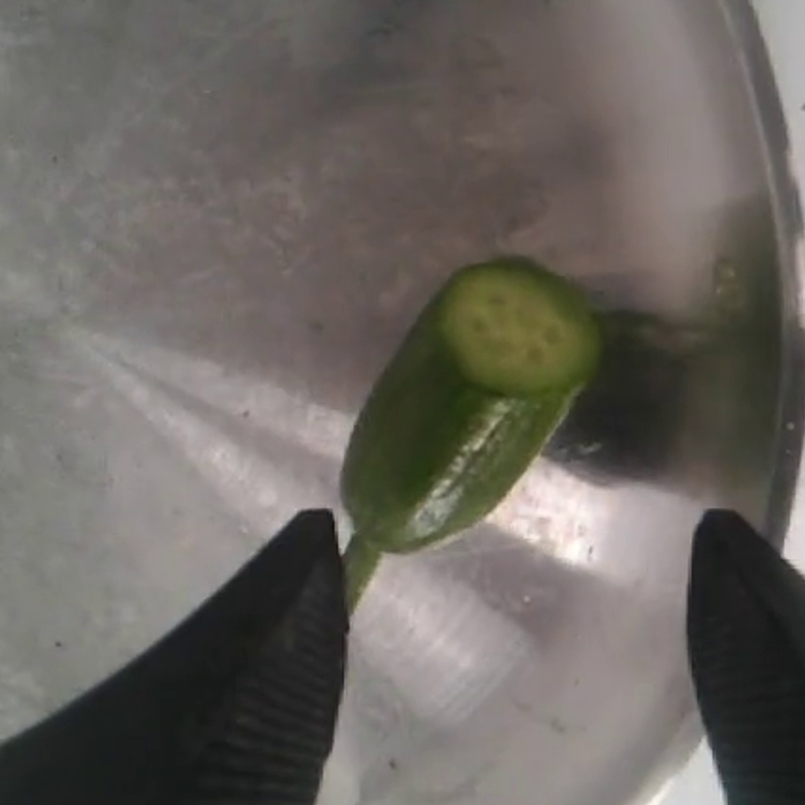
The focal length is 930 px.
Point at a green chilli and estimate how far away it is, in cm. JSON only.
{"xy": [473, 401], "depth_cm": 13.6}
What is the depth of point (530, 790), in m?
0.160
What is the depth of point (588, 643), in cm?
15.4
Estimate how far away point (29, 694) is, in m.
0.187
